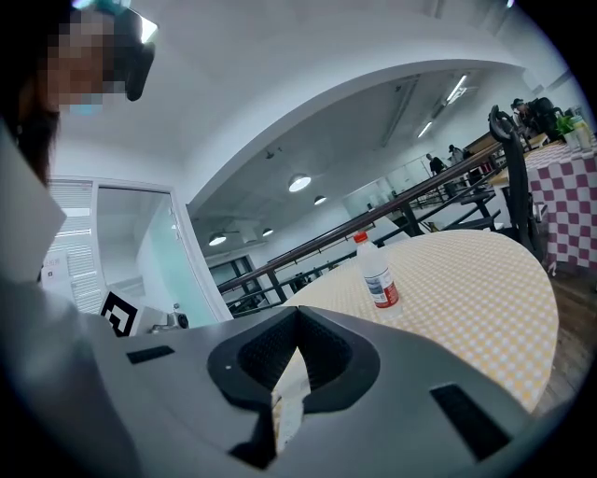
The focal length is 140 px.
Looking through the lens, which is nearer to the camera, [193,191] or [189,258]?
[189,258]

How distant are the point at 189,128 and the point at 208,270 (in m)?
2.20

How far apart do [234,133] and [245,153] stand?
0.968 feet

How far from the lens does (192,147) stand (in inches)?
61.10

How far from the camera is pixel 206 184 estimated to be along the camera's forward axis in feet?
4.73

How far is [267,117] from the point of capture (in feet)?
3.72

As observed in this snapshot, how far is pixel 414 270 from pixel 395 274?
7.1cm

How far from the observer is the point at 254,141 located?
122.2cm

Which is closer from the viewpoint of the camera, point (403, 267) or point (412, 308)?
point (412, 308)

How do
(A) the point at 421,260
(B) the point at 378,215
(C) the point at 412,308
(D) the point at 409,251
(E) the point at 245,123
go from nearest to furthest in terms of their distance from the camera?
(C) the point at 412,308 < (A) the point at 421,260 < (D) the point at 409,251 < (B) the point at 378,215 < (E) the point at 245,123

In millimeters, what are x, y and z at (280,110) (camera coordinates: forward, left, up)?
(1084, 174, 1229)

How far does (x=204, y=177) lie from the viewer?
57.00 inches

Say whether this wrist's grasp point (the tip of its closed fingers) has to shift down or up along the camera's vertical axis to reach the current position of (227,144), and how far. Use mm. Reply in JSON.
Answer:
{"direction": "up", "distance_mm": 1105}

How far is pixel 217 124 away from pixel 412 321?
2.37 m

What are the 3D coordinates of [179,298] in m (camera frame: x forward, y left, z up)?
(1.339, 1.448, -0.738)

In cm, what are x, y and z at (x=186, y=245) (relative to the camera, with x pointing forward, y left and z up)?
(135.5, 127.5, -8.3)

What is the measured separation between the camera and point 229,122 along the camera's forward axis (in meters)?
1.31

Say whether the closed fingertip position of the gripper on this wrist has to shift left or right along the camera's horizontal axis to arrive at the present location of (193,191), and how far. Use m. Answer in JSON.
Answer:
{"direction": "left", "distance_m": 1.346}

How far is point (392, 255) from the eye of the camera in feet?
2.06

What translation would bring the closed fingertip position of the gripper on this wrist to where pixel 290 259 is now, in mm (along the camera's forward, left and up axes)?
(1156, 64, -140)

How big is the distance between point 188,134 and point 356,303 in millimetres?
2874

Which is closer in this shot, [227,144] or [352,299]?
[352,299]

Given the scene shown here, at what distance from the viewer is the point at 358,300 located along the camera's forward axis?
0.44 m

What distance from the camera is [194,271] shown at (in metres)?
1.33

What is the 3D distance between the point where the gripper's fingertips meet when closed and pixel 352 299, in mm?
441

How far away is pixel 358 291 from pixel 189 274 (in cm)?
168.7

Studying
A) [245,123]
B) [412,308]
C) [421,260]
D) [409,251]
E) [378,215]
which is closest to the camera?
[412,308]
